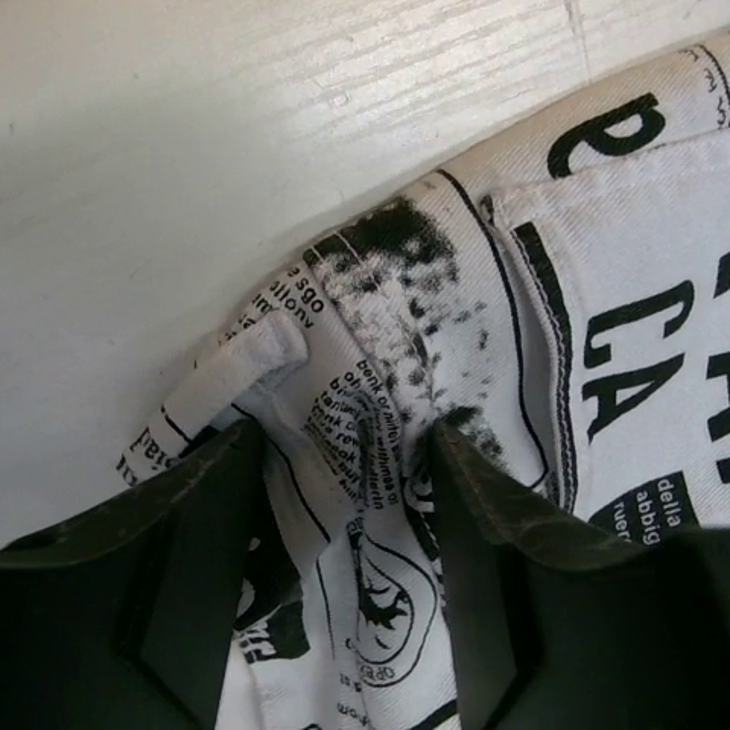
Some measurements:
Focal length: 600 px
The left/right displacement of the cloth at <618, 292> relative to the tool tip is 6.7 cm to the right.
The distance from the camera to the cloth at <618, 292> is 14.5 cm.
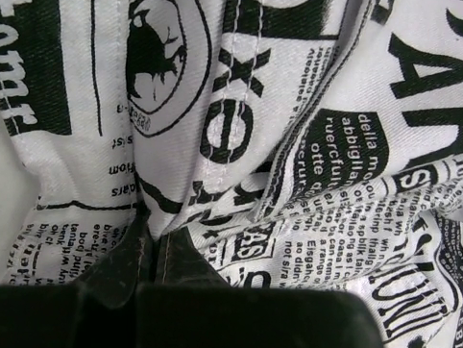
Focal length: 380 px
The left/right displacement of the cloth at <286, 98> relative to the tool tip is 3.7 cm to the right.
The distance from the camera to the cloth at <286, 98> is 10.9 cm.
